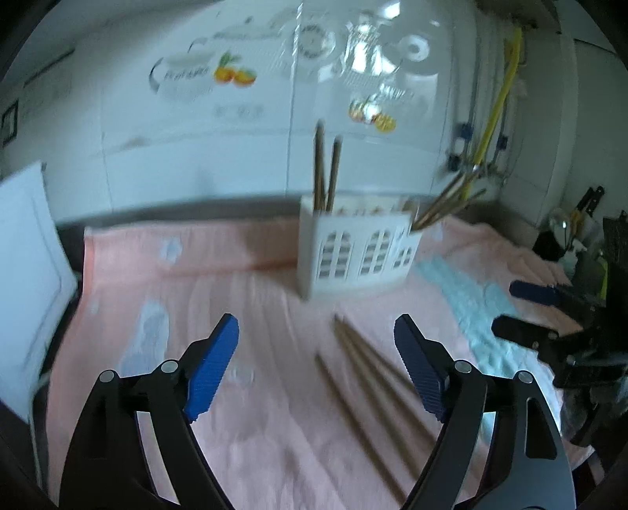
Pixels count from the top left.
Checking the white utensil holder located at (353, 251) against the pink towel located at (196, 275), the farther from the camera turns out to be the pink towel.
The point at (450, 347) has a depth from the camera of 29.0 cm.
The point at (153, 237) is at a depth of 33.3 cm.
